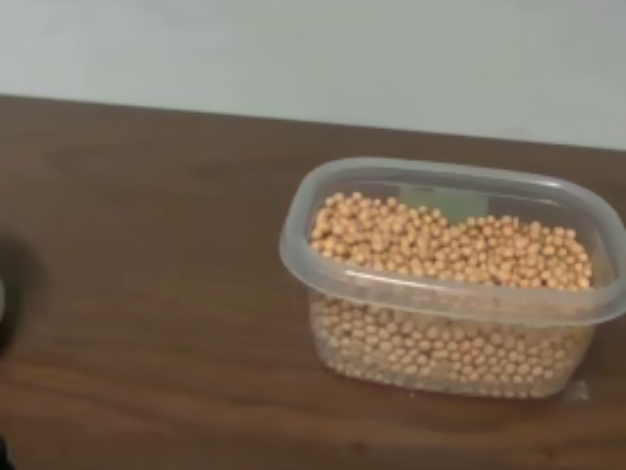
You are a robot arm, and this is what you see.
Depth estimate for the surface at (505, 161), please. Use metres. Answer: 0.57
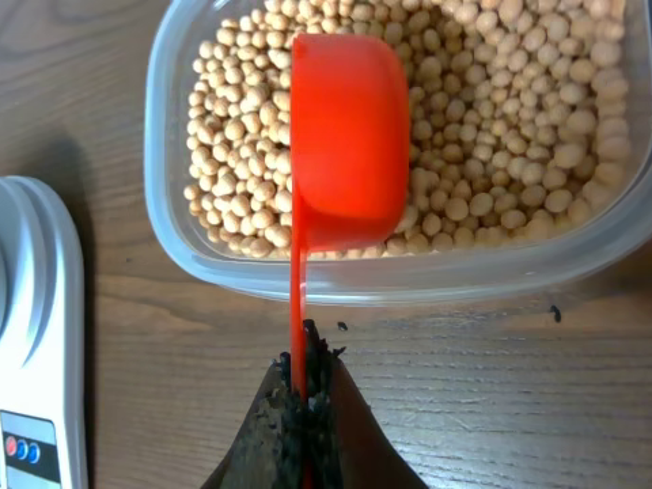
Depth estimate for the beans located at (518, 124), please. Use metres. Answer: 0.14
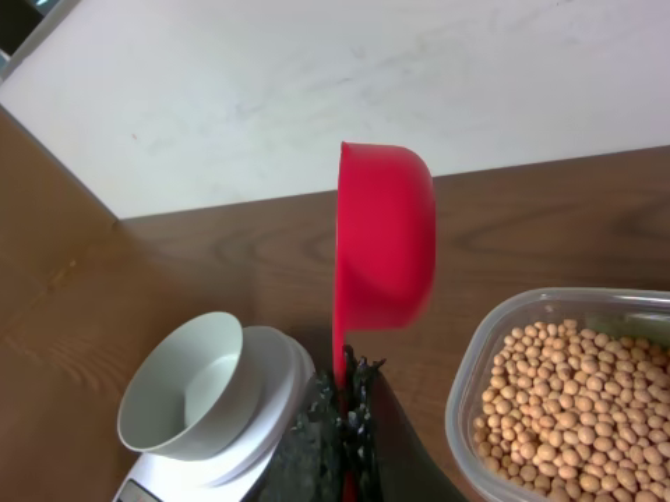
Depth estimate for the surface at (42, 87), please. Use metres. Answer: 0.79
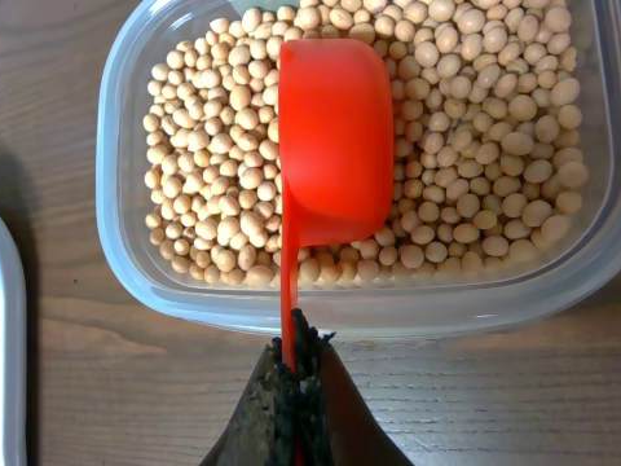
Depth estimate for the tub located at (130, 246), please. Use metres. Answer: 0.14
